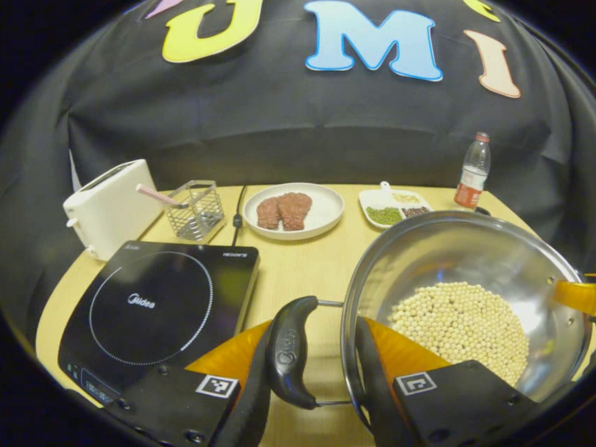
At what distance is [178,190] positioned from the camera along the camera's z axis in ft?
1.334

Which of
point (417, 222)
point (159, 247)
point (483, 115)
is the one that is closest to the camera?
point (417, 222)

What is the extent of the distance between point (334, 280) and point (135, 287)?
0.978 ft

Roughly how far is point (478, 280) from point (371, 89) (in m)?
0.521

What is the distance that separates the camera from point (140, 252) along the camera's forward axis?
31.7 cm

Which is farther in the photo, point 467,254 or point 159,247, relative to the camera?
point 159,247

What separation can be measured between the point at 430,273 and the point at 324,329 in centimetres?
14.7

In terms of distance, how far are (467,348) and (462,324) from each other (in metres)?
0.033

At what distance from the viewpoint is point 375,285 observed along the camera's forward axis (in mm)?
182

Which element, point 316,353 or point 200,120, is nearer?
point 316,353

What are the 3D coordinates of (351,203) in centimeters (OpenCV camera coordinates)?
(12.5, -5.4, 50.8)

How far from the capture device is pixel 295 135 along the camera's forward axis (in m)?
0.526

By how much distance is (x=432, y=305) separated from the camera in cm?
19.5

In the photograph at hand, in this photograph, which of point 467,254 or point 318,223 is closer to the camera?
point 467,254

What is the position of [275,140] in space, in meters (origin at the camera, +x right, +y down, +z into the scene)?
(-0.062, -0.242, 0.537)

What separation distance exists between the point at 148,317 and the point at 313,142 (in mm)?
540

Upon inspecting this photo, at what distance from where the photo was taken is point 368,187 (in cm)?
57.5

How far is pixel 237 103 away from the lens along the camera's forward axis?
1.576 feet

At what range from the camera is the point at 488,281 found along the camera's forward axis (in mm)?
198

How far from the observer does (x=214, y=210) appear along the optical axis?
0.442 m

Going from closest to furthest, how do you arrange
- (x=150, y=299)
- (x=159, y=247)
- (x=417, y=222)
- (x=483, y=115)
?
(x=417, y=222) → (x=150, y=299) → (x=159, y=247) → (x=483, y=115)

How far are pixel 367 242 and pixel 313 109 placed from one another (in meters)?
0.384

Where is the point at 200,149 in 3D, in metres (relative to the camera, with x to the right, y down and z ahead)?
(-0.277, -0.237, 0.554)
